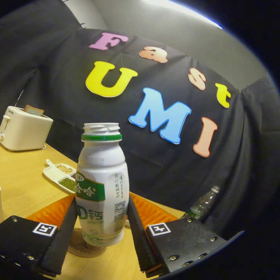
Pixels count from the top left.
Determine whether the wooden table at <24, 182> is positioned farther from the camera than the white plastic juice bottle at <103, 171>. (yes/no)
Yes.

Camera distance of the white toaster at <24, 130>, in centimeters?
Around 34.7 cm.

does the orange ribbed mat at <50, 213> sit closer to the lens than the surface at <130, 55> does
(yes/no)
Yes.

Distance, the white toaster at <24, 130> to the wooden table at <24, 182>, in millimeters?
approx 273 mm

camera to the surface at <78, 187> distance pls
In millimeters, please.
Estimated at 97 mm.

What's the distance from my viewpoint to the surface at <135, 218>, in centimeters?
Roughly 9.1 cm.

